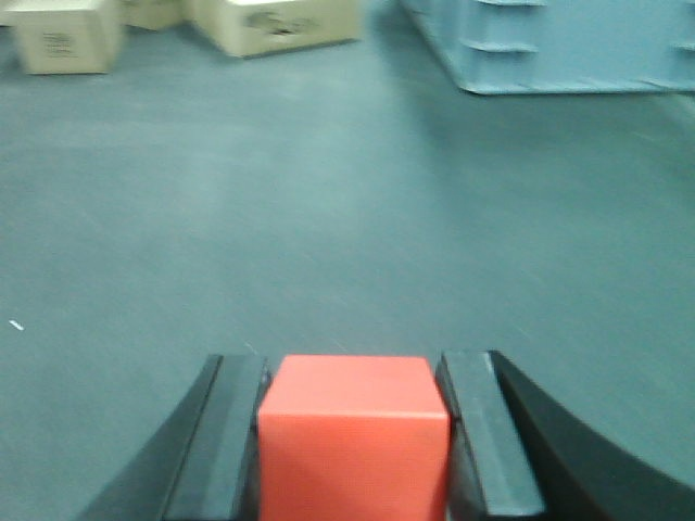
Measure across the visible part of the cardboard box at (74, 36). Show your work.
Real size ≈ 17.9 cm
Opposite edges: (15, 36), (123, 36)
Size in pixels = 123 - 15 = 108 px
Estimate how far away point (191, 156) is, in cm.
64.3
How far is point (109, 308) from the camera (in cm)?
44.8
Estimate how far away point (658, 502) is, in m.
0.070
